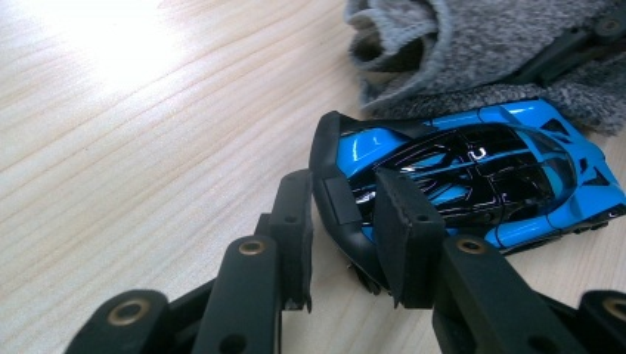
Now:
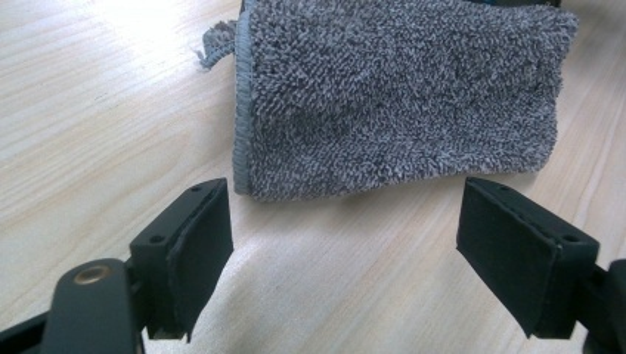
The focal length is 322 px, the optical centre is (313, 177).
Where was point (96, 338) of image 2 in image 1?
on the gripper
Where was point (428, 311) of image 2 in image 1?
out of view
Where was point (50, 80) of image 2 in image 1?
out of view
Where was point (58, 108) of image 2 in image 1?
out of view
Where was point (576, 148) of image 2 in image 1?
out of view
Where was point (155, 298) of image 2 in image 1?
on the gripper
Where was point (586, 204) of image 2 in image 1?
out of view
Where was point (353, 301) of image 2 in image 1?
out of view
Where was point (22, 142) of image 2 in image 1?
out of view
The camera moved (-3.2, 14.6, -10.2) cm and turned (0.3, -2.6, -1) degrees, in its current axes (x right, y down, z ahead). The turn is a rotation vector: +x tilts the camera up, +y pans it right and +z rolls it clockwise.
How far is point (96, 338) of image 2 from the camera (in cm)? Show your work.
Match in image 1: it moves with the camera, so can't triangulate
Depth ≈ 4.9 cm
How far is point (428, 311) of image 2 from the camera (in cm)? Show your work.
Match in image 1: out of view, so can't triangulate
Depth ≈ 13.0 cm
